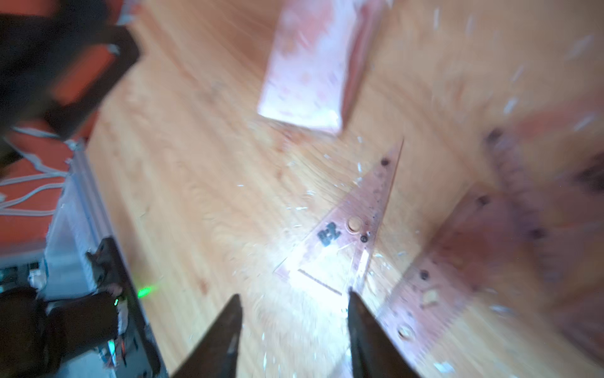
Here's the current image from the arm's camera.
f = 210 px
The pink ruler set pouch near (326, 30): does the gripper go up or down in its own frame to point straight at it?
up
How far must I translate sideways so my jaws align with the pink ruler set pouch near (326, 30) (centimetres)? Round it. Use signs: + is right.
2
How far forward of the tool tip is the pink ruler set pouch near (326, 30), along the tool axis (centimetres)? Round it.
12
